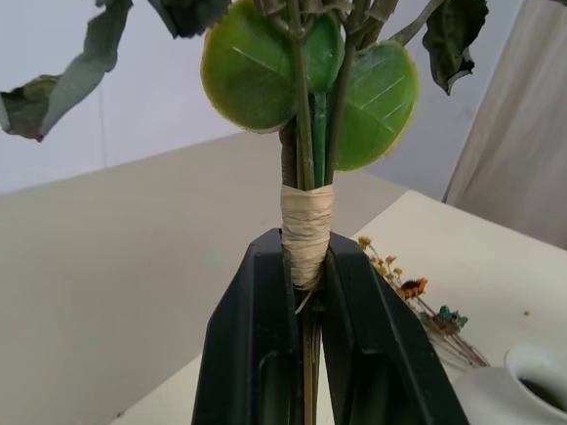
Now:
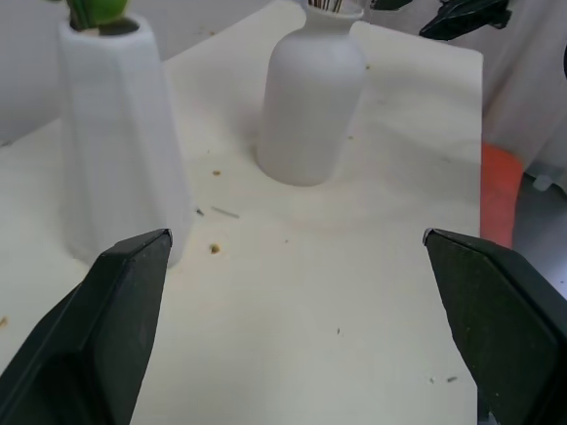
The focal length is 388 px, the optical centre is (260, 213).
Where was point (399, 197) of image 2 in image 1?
out of view
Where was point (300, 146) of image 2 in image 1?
out of view
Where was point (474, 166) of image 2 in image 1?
out of view
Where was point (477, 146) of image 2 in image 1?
out of view
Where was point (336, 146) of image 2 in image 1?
out of view
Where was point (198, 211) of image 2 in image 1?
out of view
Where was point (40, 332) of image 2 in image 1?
on the gripper
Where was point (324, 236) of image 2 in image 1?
out of view
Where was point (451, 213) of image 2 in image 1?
out of view
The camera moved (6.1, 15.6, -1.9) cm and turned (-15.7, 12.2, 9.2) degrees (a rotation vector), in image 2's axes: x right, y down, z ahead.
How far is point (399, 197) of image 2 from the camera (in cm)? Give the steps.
Same point in image 1: out of view, so can't triangulate
Estimated depth ≈ 33.8 cm
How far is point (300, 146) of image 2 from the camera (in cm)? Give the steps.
Same point in image 1: out of view, so can't triangulate
Estimated depth ≈ 30.8 cm
